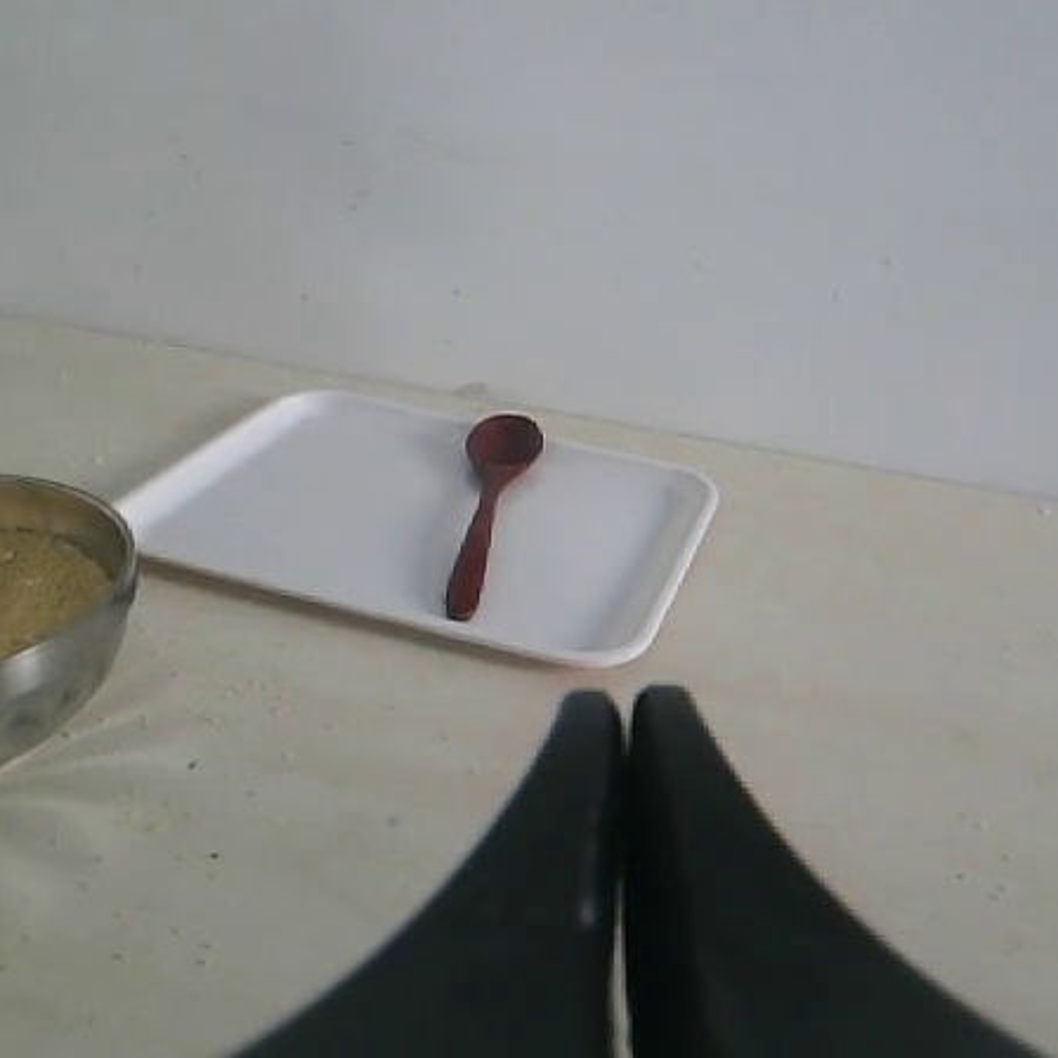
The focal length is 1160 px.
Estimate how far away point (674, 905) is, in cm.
7.9
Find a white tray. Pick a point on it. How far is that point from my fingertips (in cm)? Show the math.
Where the fingertips would meet: pixel (631, 770), depth: about 12.0 cm
White tray: pixel (338, 497), depth: about 59.6 cm
Ahead = object depth - fingertip depth = 59.6 - 12.0 = 47.6 cm
Right of the fingertips: about -15.2 cm
Down from the fingertips: about -1.3 cm
Straight-line distance = sqrt(ahead^2 + right^2 + down^2) = sqrt(47.6^2 + (-15.2)^2 + (-1.3)^2) = 50.0 cm
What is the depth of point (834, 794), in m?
0.44
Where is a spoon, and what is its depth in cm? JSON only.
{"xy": [506, 445], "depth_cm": 64.7}
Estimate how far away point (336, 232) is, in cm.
70.3
